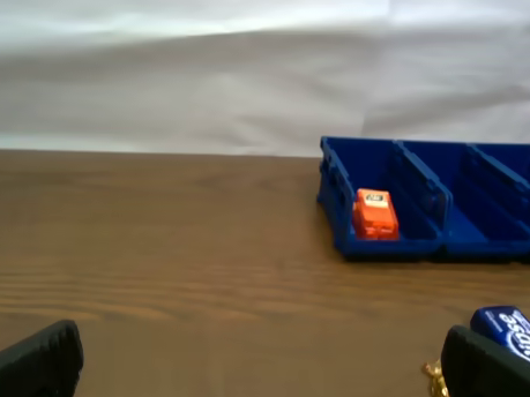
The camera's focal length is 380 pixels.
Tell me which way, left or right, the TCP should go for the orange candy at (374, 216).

right

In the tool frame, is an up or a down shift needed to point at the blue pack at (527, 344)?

down

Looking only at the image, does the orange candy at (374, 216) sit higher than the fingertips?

yes

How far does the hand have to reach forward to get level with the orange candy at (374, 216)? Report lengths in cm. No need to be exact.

28 cm

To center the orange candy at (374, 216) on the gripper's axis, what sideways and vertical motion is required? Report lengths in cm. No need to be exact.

right 11 cm; down 11 cm

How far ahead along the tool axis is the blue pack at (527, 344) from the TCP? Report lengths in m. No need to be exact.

0.15 m

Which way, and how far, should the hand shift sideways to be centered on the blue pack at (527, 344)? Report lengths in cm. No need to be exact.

right 20 cm

